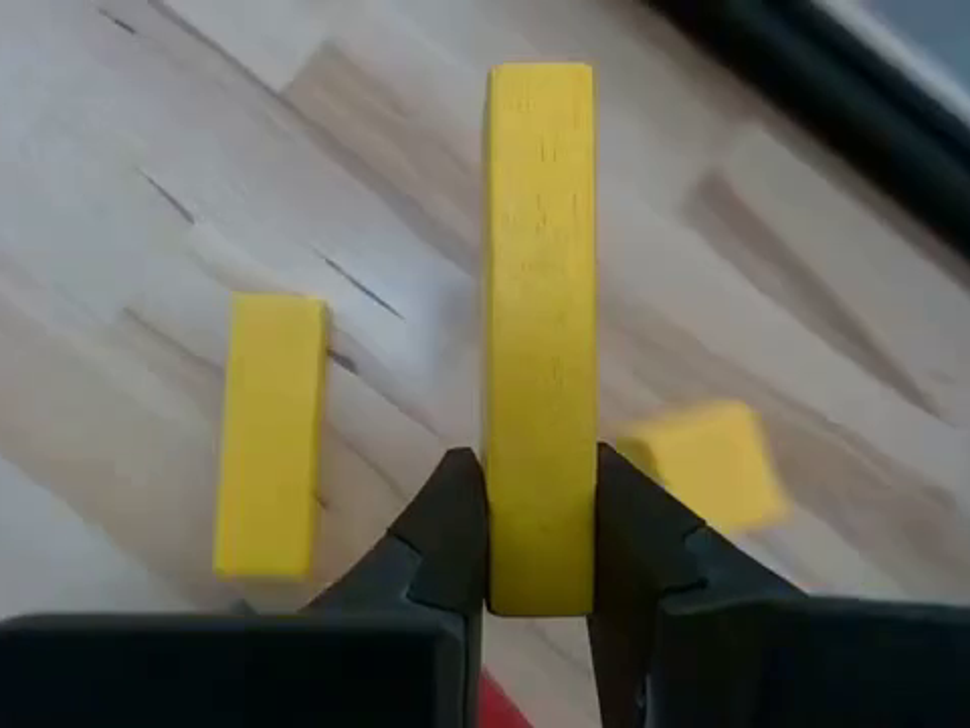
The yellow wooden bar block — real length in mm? Roughly 76 millimetres.
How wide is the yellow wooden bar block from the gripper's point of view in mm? It's about 15 millimetres across.
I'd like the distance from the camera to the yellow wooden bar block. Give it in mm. The depth is 91 millimetres.
